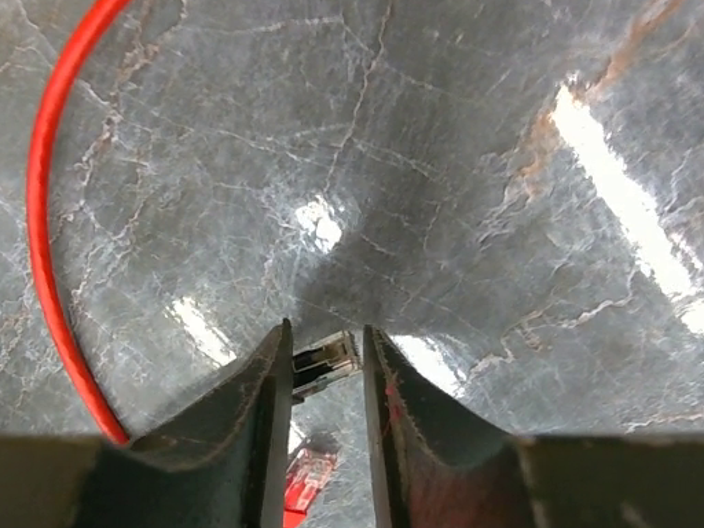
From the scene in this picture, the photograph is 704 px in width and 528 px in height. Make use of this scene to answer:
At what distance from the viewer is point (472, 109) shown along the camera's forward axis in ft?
0.424

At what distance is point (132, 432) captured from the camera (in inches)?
7.70

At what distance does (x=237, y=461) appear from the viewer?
7.3 cm

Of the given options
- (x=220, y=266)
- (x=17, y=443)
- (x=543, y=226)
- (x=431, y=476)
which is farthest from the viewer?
(x=220, y=266)

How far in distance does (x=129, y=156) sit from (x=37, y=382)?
0.103 meters

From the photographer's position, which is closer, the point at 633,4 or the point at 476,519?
the point at 476,519

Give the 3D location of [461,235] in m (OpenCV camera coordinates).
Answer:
(0.028, -0.007, 0.141)

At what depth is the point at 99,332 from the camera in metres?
0.181

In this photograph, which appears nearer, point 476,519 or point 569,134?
point 476,519

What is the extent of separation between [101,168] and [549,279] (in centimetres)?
13.1

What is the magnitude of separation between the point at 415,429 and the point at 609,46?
0.094 m

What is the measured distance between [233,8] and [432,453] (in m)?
0.116

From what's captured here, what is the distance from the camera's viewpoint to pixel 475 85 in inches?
5.00

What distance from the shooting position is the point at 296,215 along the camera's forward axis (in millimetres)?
149

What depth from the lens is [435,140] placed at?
0.134 metres

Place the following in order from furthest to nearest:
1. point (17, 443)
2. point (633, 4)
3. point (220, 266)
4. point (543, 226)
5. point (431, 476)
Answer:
1. point (220, 266)
2. point (543, 226)
3. point (633, 4)
4. point (431, 476)
5. point (17, 443)

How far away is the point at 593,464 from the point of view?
34 millimetres

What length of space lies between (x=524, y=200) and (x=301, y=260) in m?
0.062

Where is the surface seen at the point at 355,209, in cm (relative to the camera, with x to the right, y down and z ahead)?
(0.1, -1.5, 14.5)

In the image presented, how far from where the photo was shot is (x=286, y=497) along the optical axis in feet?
0.576

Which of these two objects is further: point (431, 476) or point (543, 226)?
point (543, 226)

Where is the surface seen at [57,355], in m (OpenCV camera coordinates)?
(-0.107, 0.033, 0.190)

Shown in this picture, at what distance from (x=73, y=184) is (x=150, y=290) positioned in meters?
0.040
